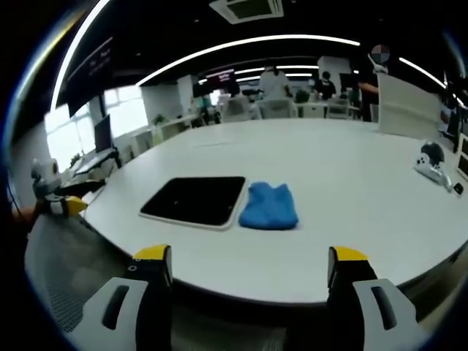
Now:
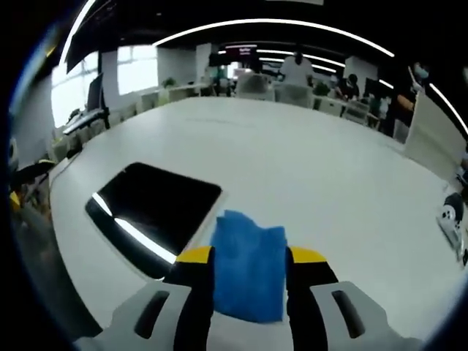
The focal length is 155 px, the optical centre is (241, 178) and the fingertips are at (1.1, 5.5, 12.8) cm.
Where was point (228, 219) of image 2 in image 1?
[254, 186]
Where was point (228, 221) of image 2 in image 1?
[254, 187]
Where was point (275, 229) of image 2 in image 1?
[281, 186]
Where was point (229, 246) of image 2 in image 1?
[258, 197]
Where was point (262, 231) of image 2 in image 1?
[274, 188]
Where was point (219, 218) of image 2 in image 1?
[249, 188]
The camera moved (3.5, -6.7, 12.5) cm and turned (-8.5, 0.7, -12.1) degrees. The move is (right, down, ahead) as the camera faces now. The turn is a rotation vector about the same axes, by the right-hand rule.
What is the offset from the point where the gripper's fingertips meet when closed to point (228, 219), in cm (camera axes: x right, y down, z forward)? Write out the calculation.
In image 1: (254, 186)
Lens distortion: small
Corrected for the turn = (254, 186) rotated by (8.5, -0.7, 12.1) degrees = (253, 165)
Shift in y = 165 − 219 = -54 px
Pixels from centre = 165 − 178 = -13 px
Depth = (focal length × move down − pixels from centre × move ahead) / shift = (155 × (-6.7) − (-13) × 12.5) / (-54) = (-1038.5 − (-162.5)) / (-54) = -876 / (-54) = 16.2 cm
Right of the camera = (x − centre x) × depth / focal length = (228 − 241) × 16.2 / 155 = -1.4 cm
Down from the camera = (y − centre y) × depth / focal length = (219 − 178) × 16.2 / 155 = 4.3 cm
Offset = (right, down, depth) − fingertips = (-1.4, 4.3, 16.2) − (1.1, 5.5, 12.8) = (-2.5, -1.2, 3.4) cm
Between the fingers? no
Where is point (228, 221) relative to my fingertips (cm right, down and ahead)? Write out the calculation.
In image 1: (254, 187)
Lens distortion: small
Corrected for the turn = (254, 187) rotated by (8.5, -0.7, 12.1) degrees = (252, 166)
Shift in y = 166 − 221 = -55 px
Pixels from centre = 166 − 178 = -12 px
Depth = (focal length × move down − pixels from centre × move ahead) / shift = (155 × (-6.7) − (-12) × 12.5) / (-55) = (-1038.5 − (-150)) / (-55) = -888.5 / (-55) = 16.2 cm
Right of the camera ≈ -1.4 cm
Down from the camera ≈ 4.7 cm
Offset = (right, down, depth) − fingertips = (-1.4, 4.7, 16.2) − (1.1, 5.5, 12.8) = (-2.5, -0.8, 3.4) cm
Between the fingers? no
